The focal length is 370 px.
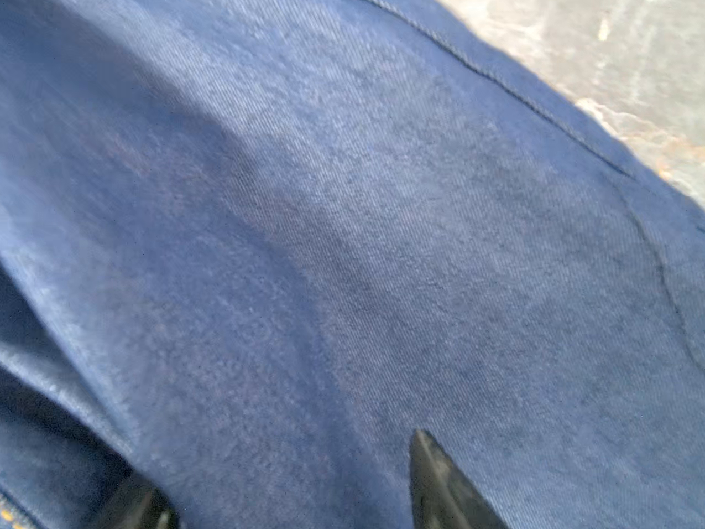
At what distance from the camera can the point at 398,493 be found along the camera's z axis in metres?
0.120

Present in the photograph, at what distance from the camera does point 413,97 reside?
0.116 metres

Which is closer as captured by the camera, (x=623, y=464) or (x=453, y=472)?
(x=453, y=472)

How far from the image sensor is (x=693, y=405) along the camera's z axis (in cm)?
14.9

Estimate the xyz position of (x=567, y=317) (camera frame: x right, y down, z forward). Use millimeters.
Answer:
(70, 16, 139)

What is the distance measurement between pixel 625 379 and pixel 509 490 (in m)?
0.053

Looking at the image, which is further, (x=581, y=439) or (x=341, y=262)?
(x=581, y=439)

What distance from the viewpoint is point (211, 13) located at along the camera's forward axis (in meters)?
0.097

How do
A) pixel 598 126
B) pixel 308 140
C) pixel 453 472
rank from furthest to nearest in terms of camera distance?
pixel 598 126, pixel 308 140, pixel 453 472

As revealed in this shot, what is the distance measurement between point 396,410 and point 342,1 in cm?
11.7

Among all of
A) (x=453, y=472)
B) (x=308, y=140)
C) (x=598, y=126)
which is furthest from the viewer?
(x=598, y=126)

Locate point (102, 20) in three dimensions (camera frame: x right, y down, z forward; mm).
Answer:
(-68, -62, 88)

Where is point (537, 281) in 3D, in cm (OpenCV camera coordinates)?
(6.0, 0.5, 13.5)

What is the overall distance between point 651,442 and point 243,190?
0.159 metres

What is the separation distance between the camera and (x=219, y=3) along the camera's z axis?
0.097 metres

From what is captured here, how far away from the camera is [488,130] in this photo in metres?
0.123

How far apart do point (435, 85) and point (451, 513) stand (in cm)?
10.4

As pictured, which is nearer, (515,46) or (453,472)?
(453,472)

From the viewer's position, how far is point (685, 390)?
0.148m

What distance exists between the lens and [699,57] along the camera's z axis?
0.136 metres

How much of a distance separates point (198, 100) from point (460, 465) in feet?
0.447

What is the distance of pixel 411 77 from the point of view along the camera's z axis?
0.375 ft
